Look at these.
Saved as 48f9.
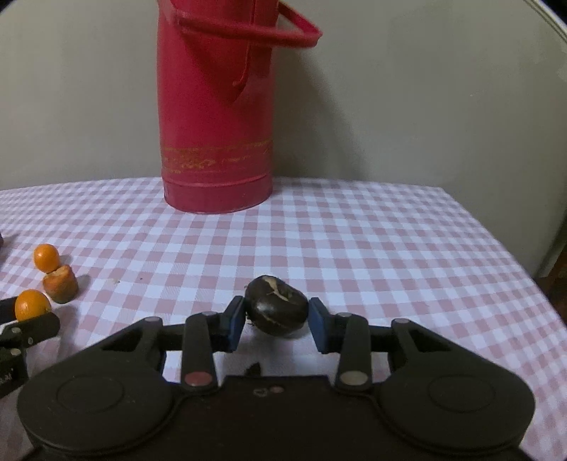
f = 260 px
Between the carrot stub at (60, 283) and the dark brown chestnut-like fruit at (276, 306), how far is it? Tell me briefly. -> 7.4 inches or so.
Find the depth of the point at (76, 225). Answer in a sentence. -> Its depth is about 10.7 inches.
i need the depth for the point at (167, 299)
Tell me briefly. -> 7.6 inches, roughly.
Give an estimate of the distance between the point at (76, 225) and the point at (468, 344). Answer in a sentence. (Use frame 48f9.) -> It's about 17.5 inches.
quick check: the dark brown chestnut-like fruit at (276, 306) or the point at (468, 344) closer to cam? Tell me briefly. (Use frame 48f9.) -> The dark brown chestnut-like fruit at (276, 306), it seems.
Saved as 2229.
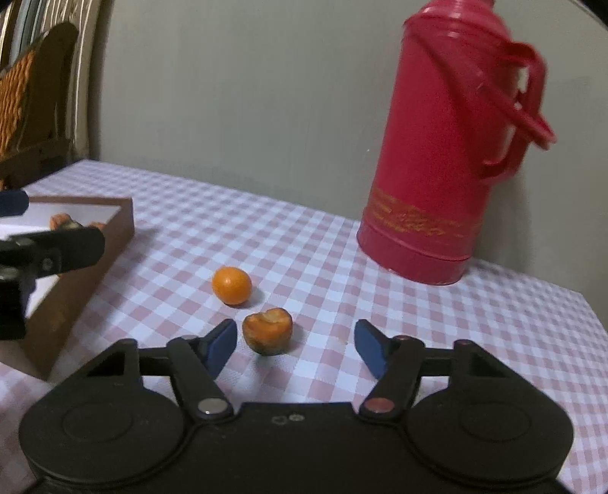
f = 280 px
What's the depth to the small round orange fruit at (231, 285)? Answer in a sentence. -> The small round orange fruit at (231, 285) sits about 8.6 inches away.
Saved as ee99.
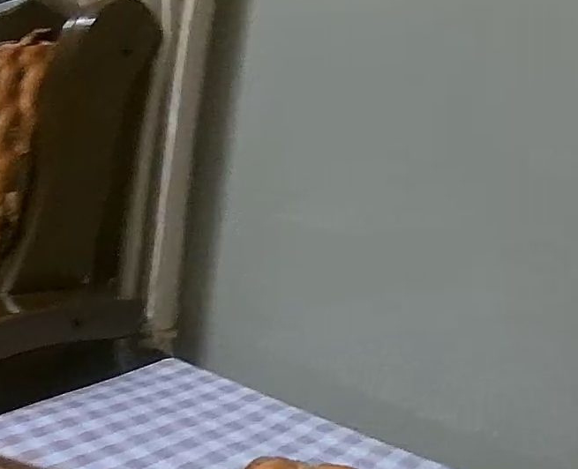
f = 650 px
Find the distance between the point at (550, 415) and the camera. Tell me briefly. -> Approximately 21.1 inches.
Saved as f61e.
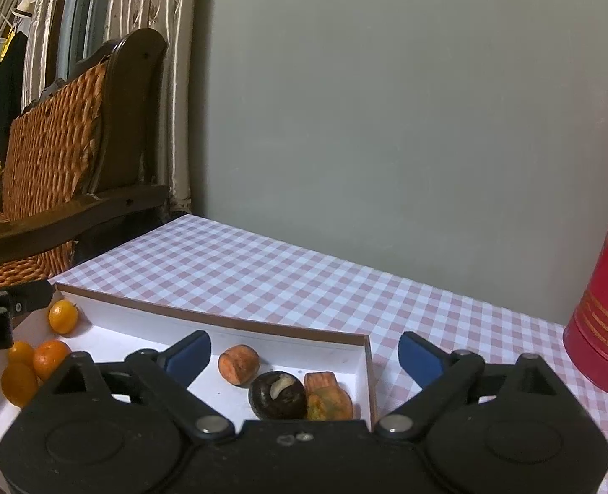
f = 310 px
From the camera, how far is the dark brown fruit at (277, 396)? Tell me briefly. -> 7.9 inches, roughly.
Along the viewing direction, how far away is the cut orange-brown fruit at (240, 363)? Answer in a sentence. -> It's roughly 9.1 inches from the lens.
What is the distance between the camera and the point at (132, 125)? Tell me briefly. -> Depth: 20.4 inches.
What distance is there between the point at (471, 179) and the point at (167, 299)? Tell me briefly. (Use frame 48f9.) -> Roughly 22.7 inches in a straight line.
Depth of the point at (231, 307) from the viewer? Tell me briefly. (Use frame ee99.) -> 29.6 inches, roughly.
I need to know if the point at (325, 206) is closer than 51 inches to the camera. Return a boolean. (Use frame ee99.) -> True
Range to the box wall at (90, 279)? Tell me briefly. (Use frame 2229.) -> Somewhere near 7.7 inches.
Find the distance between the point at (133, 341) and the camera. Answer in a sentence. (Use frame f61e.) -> It's 10.5 inches away.
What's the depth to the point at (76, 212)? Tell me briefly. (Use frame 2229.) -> Depth: 10.4 inches.
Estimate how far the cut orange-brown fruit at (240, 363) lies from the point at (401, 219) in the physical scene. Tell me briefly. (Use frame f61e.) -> Close to 12.6 inches.
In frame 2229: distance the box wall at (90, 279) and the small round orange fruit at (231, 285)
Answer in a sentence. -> That's roughly 5.1 inches.
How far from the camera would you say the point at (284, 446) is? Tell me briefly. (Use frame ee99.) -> Around 21.6 inches.
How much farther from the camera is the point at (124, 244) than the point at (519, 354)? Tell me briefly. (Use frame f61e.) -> Estimated 7.8 inches.
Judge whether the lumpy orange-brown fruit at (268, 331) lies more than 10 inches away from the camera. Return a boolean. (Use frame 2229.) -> False
